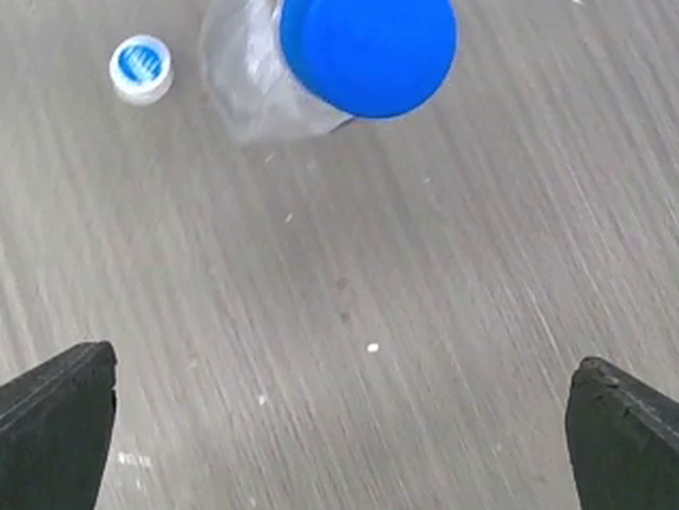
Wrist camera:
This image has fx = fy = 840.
Operator: After rotating the picture half a turn, is the dark blue cap near (x=370, y=24) on the left or right of the white cap near (x=140, y=63)?
A) left
B) right
Robot: A
Operator: If the white cap near (x=140, y=63) were packed so it is in the same image column as the dark blue cap near (x=370, y=24), would that mean pushing it right?
A) yes
B) no
Robot: A
Operator: In a depth visualization where nearer surfaces are drawn brighter, which would appear brighter, the white cap near (x=140, y=63) or the dark blue cap near (x=370, y=24)?
A) the dark blue cap
B) the white cap
Robot: A
Operator: Assuming identical actual sizes, which would cover fewer pixels: the dark blue cap near (x=370, y=24) or the white cap near (x=140, y=63)?
A) the dark blue cap
B) the white cap
Robot: B
